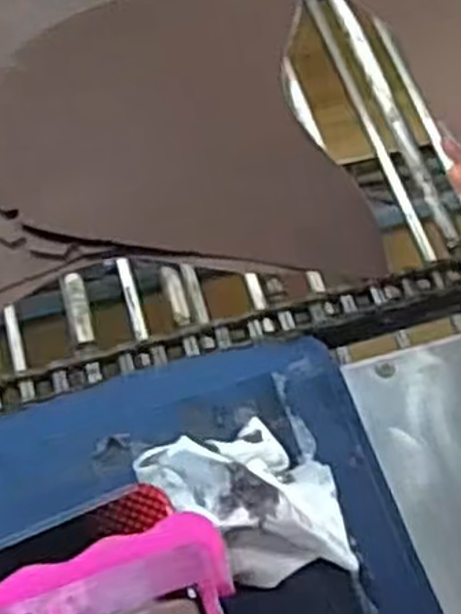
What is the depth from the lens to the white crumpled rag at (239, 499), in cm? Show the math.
Edges: (136, 460), (357, 573)
Real size across the view ~ 11.8 cm
Size in pixels = sqrt((357 - 136)**2 + (573 - 460)**2) = 248 px
Focal length ~ 930 px
Distance = focal length * real size / size in pixels = 930 * 11.8 / 248 = 44.2 cm
